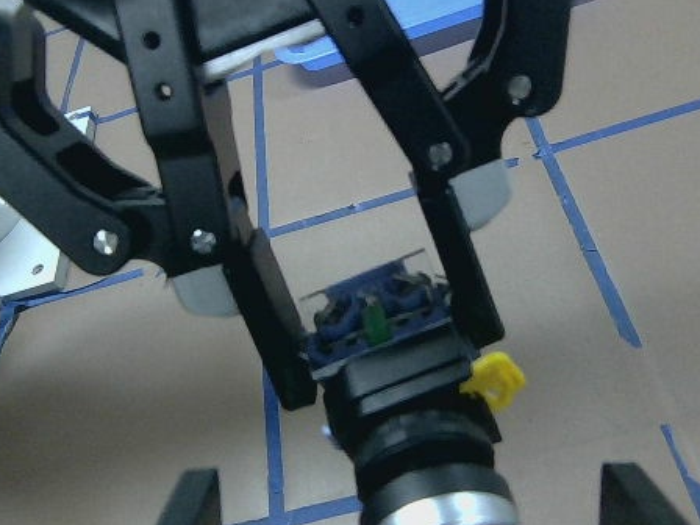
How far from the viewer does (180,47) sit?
0.425 feet

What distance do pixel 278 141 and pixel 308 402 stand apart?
0.535 meters

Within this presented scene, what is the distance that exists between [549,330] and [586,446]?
8.1cm

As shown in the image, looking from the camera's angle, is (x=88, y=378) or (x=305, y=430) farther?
(x=88, y=378)

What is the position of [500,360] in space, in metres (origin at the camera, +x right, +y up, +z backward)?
(0.031, -0.020, -0.151)

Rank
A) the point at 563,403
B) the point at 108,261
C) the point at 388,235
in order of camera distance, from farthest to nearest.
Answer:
1. the point at 388,235
2. the point at 563,403
3. the point at 108,261

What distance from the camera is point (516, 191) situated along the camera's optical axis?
553 mm

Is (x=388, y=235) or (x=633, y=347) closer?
(x=633, y=347)

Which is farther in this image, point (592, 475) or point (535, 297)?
point (535, 297)

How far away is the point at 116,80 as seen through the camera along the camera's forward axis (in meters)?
0.849

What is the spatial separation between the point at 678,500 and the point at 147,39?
0.372m

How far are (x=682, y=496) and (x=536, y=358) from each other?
0.113 metres

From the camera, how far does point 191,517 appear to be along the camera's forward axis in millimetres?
130

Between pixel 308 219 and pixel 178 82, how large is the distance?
47.3cm

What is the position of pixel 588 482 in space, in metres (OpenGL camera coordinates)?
(0.132, -0.122, -0.408)

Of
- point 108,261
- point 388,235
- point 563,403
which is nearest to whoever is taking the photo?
point 108,261

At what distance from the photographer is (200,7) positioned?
131 mm

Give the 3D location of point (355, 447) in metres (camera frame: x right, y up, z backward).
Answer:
(0.001, -0.039, -0.157)

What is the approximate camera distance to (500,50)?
137 mm

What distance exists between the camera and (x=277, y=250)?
0.594 meters

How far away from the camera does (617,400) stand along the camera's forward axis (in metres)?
0.431

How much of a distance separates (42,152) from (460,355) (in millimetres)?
93

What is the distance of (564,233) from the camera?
514 millimetres
